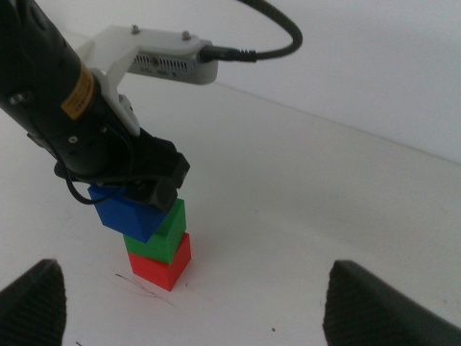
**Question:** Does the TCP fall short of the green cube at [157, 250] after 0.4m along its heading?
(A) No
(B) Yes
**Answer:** A

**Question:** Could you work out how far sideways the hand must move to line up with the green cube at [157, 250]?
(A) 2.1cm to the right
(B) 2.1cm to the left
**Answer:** B

